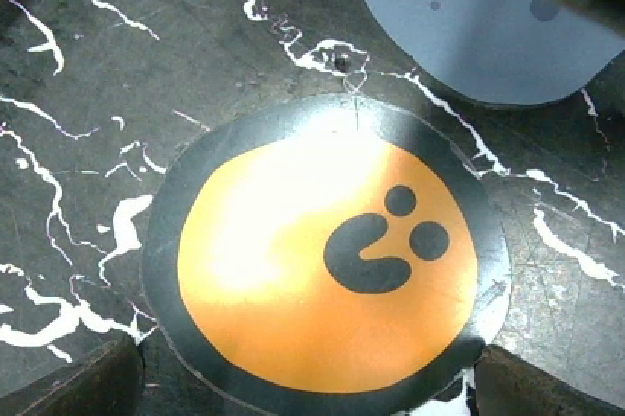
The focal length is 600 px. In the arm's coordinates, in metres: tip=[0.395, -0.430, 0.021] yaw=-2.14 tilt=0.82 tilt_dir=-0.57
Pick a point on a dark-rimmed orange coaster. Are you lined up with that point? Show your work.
Dark-rimmed orange coaster: at (326, 272)
Going straight down, the gripper lands at: (303, 356)
Offset right in the picture ≈ 0.006 m
Offset up in the picture ≈ 0.022 m
Picture right, in the arm's axes = (cos(yaw), sin(yaw)) = (cos(-2.14), sin(-2.14)) = (-0.539, -0.842)
Picture up, in the arm's axes = (-sin(yaw), cos(yaw)) = (0.842, -0.539)
Move = offset right × picture right + offset up × picture up = 0.006 × (-0.539, -0.842) + 0.022 × (0.842, -0.539) = (0.015, -0.017) m
New position = tip + move = (0.395, -0.430) + (0.015, -0.017) = (0.410, -0.447) m
Distance to move = √(0.015² + (-0.017)²) = 0.023 m
Lined up (within 0.02 m)? 0.023 ≥ 0.02, so no
